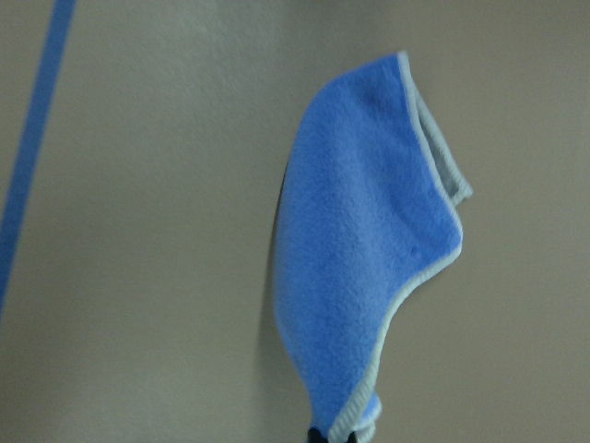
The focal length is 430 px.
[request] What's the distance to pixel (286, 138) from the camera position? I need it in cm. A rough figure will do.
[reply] 25 cm
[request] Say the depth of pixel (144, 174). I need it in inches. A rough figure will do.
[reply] 9 in
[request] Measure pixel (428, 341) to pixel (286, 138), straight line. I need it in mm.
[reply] 156 mm
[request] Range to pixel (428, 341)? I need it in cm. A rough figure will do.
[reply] 27 cm
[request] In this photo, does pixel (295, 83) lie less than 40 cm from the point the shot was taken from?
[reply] Yes
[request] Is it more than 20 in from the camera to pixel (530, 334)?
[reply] No
